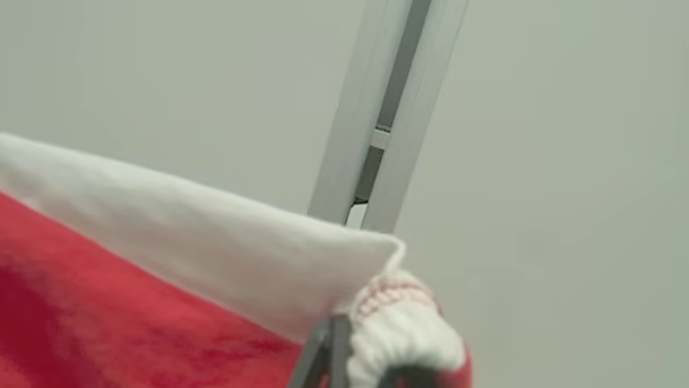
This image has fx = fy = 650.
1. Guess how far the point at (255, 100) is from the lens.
Roughly 47.4 cm from the viewpoint.
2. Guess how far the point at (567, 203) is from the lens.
Roughly 44.1 cm from the viewpoint.
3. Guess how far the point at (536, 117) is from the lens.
Roughly 44.2 cm from the viewpoint.
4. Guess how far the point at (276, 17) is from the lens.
Roughly 47.0 cm from the viewpoint.
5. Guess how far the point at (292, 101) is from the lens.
Roughly 47.0 cm from the viewpoint.
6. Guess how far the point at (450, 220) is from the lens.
Roughly 45.0 cm from the viewpoint.
